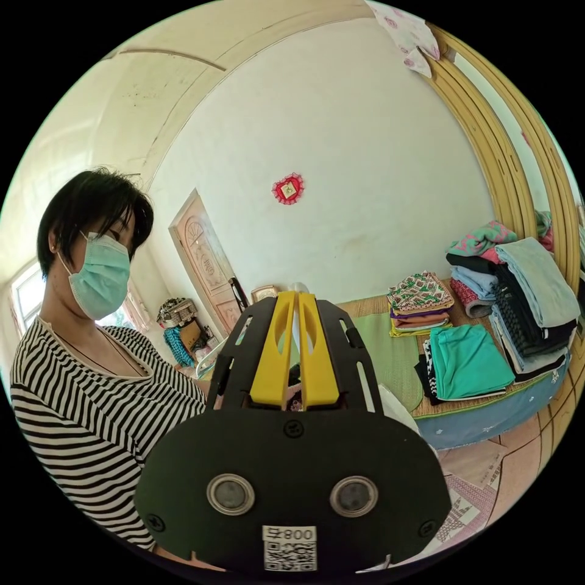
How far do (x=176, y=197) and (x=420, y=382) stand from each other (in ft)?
9.779

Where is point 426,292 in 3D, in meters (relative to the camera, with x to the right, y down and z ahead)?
(0.673, -0.019, 0.710)

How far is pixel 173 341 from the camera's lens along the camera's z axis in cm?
251.8

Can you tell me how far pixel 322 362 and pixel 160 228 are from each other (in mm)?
3387

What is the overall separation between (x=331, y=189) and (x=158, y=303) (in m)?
3.512

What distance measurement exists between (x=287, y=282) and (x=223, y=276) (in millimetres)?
1018

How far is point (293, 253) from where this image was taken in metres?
1.439

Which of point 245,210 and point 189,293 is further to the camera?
point 189,293

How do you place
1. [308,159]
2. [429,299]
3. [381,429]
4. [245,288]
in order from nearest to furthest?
[381,429] → [429,299] → [308,159] → [245,288]

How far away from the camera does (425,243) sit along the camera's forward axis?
91.5cm

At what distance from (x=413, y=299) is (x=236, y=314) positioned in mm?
2141

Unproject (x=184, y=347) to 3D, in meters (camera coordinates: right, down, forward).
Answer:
(-1.866, 0.886, 2.504)

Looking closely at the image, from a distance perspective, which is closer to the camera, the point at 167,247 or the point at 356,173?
the point at 356,173

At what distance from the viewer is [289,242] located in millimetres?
1405

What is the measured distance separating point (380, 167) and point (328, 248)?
699 millimetres

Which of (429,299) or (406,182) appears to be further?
(406,182)

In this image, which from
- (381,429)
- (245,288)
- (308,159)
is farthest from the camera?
(245,288)

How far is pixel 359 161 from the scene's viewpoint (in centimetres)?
87.4

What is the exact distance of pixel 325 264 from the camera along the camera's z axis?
1.348 meters

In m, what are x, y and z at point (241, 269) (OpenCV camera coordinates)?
(-0.581, -0.298, 1.818)

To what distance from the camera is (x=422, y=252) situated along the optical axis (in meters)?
0.949

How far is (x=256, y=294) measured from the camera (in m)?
1.755

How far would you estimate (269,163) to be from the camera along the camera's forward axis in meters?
1.137
